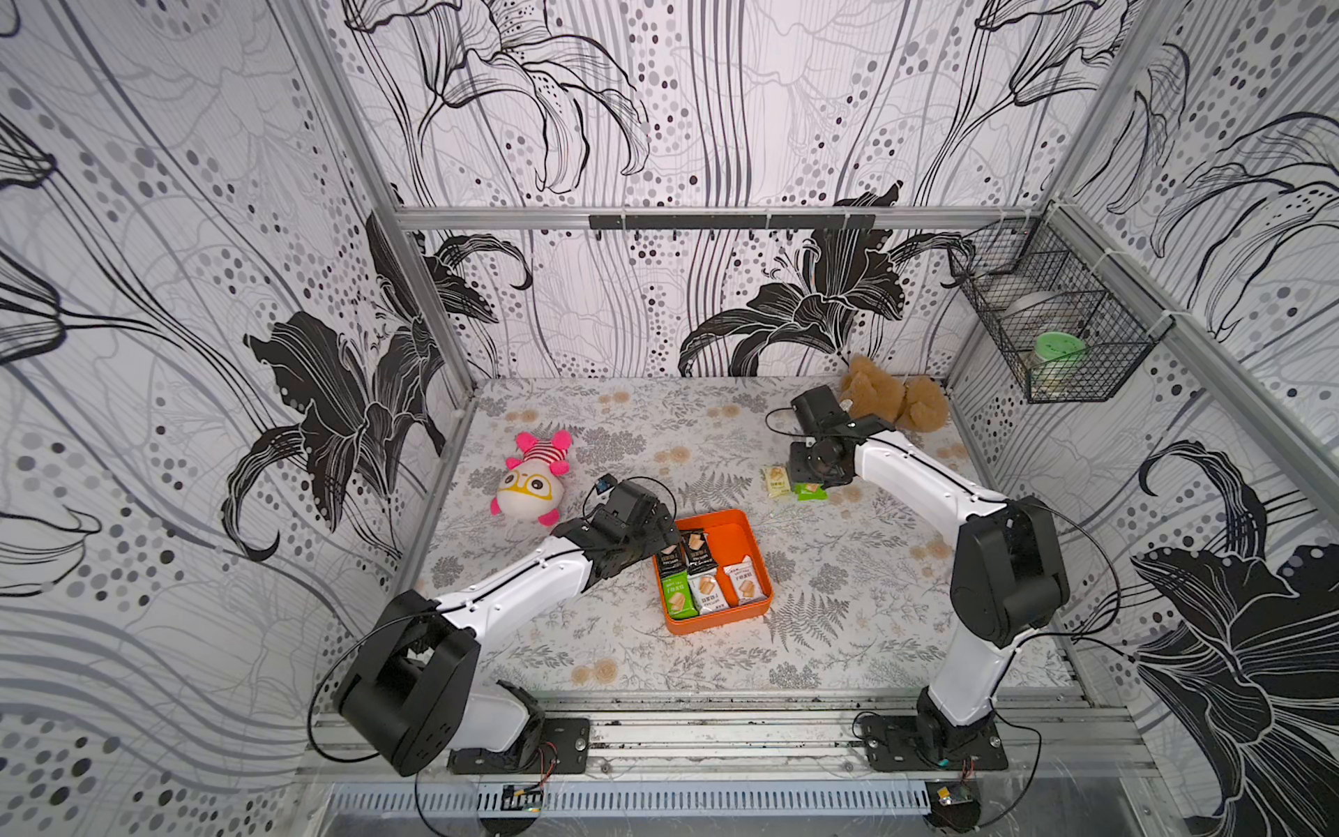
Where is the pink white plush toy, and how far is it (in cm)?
(528, 483), 96.4 cm
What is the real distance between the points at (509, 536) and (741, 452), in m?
0.50
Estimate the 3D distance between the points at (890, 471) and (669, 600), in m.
0.44
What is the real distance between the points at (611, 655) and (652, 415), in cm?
52.5
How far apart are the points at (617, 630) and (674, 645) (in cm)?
10.0
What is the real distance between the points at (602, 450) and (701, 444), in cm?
21.7
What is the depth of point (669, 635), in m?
0.86
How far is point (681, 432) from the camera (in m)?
1.14
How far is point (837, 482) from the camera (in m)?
0.84
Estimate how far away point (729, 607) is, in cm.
85.7
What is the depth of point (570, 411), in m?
1.18
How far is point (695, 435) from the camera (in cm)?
114.2
